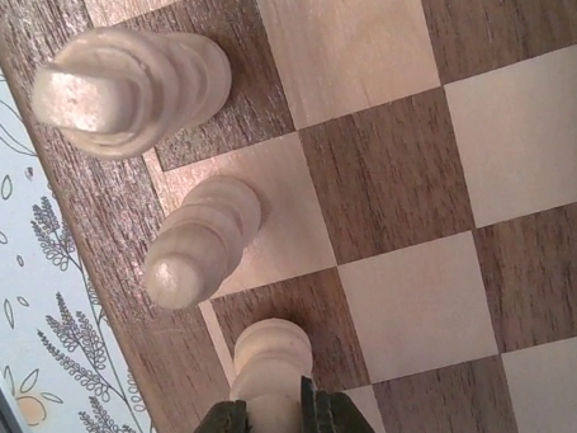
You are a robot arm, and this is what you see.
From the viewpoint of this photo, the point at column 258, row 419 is 9 centimetres away.
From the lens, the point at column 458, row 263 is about 12 centimetres away.
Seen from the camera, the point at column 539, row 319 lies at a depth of 12 centimetres.
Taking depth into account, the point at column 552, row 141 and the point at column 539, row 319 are 4 centimetres apart.
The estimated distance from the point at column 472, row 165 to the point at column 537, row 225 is 2 centimetres.
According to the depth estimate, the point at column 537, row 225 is 11 centimetres from the camera.
